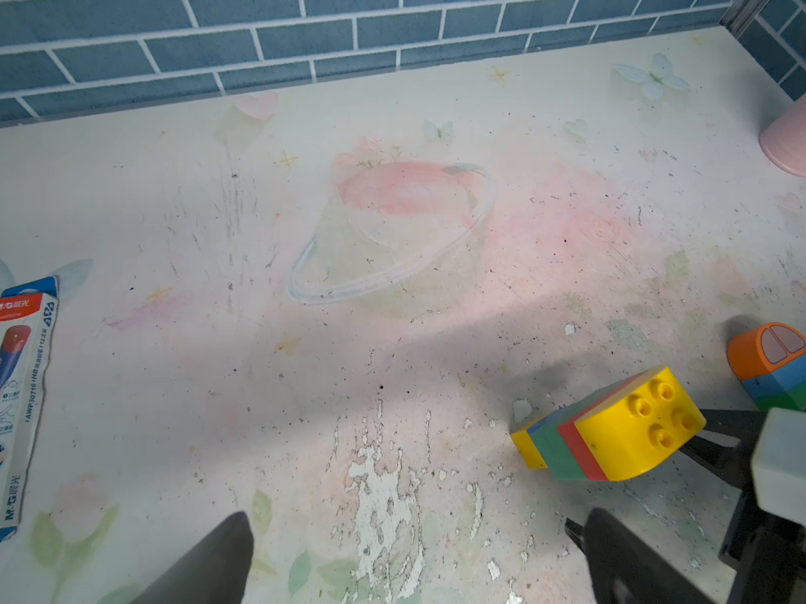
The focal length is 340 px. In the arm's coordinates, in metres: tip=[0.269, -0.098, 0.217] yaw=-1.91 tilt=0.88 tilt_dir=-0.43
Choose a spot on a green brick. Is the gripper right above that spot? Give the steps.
Green brick: at (802, 393)
Spot straight below the gripper: (390, 491)
Offset right in the picture ≈ 0.381 m
Offset up in the picture ≈ 0.077 m
Picture right, in the arm's axes = (cos(yaw), sin(yaw)) = (cos(-1.91), sin(-1.91)) = (-0.333, -0.943)
Picture up, in the arm's axes = (-sin(yaw), cos(yaw)) = (0.943, -0.333)
Move = offset right * picture right + offset up * picture up = 0.381 * (-0.333, -0.943) + 0.077 * (0.943, -0.333) = (-0.054, -0.385) m
Target = tip + move = (0.269, -0.098) + (-0.054, -0.385) = (0.215, -0.483) m
Distance to move = sqrt((-0.054)^2 + (-0.385)^2) = 0.389 m
Lined up (within 0.02 m)? 0.389 >= 0.02, so no
